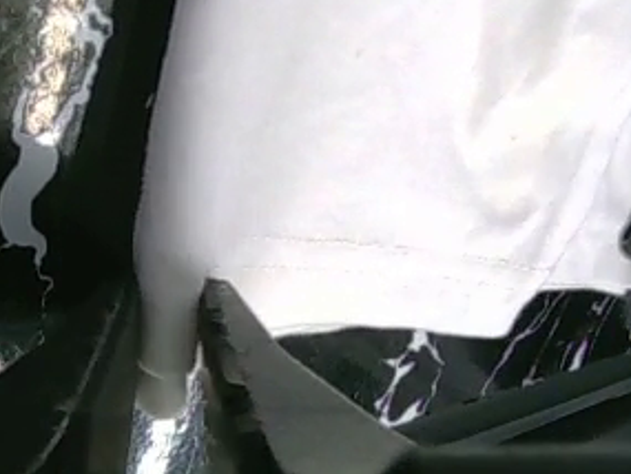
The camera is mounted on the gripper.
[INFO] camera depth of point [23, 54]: 113 millimeters.
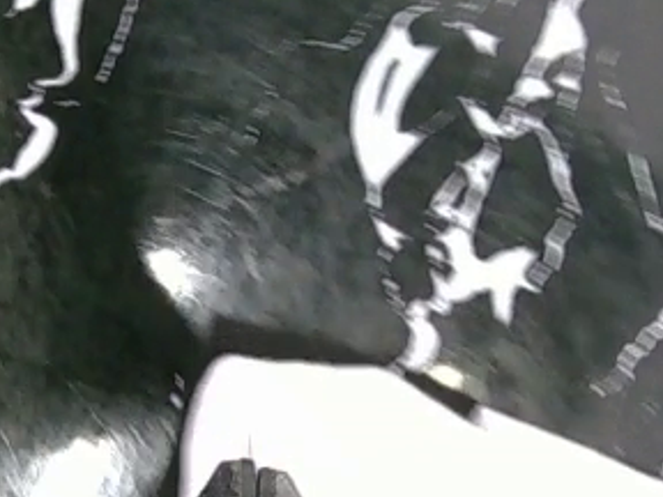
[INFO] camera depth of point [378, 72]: 157 millimeters.
